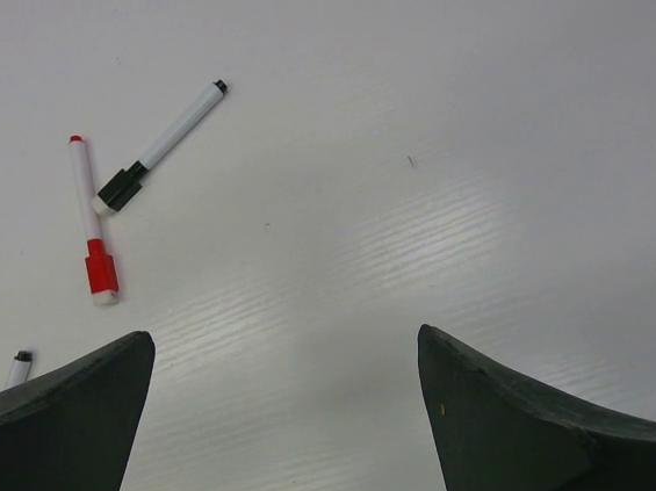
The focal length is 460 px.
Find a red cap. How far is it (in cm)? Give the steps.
Position in the image: (100, 264)
Opposite edges: (95, 239), (105, 290)
Span in the image = √((105 − 95)² + (290 − 239)²) = 52 px
Physical span ≈ 3.3 cm
Depth = focal length × physical span / span in the image = 460 × 3.3 / 52 = 29.2 cm
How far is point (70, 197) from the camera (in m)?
0.296
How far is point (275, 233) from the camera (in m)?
0.273
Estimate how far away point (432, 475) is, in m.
0.247
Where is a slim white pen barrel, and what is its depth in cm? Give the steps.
Position in the image: (213, 95)
Opposite edges: (142, 164), (219, 88)
Span in the image = √((219 − 142)² + (164 − 88)²) = 108 px
Physical span ≈ 6.6 cm
Depth = focal length × physical span / span in the image = 460 × 6.6 / 108 = 28.1 cm
